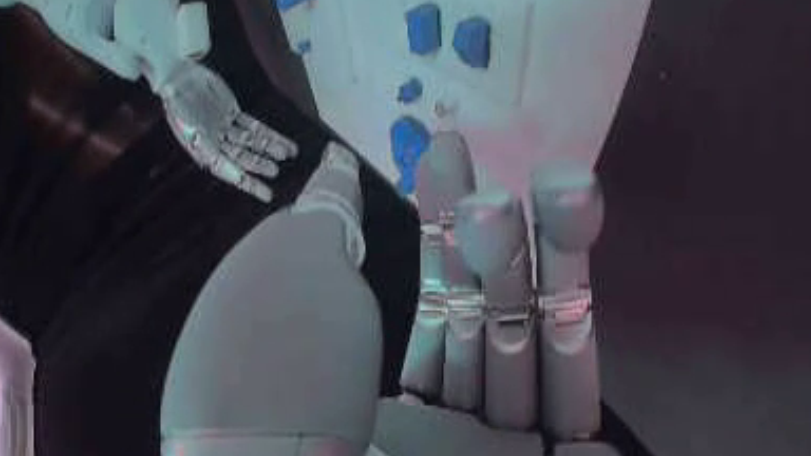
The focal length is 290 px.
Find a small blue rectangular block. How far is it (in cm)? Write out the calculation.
Pixel: (423, 24)
Edges: (423, 5), (423, 53)
Apparent span = 53 - 5 = 48 px
Real span ≈ 2.4 cm
Distance = focal length × real span / apparent span = 290 × 2.4 / 48 = 14.5 cm
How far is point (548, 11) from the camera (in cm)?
10.9
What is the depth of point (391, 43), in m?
0.206
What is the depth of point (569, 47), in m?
0.111
